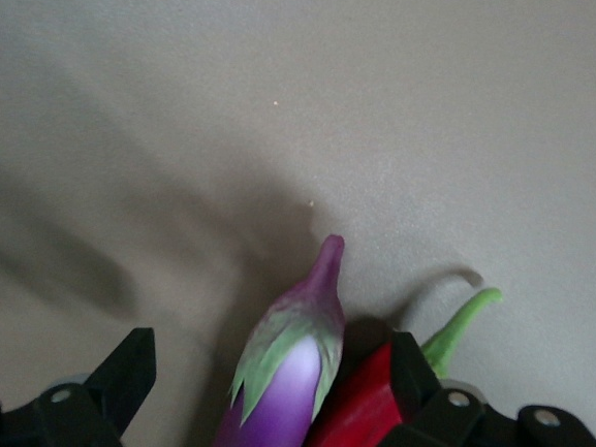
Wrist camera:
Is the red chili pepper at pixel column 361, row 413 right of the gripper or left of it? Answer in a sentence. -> From the hand's current position, the red chili pepper at pixel column 361, row 413 is to the right.
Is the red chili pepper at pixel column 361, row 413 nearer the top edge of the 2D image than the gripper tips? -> No.
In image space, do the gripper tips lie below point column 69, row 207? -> Yes.
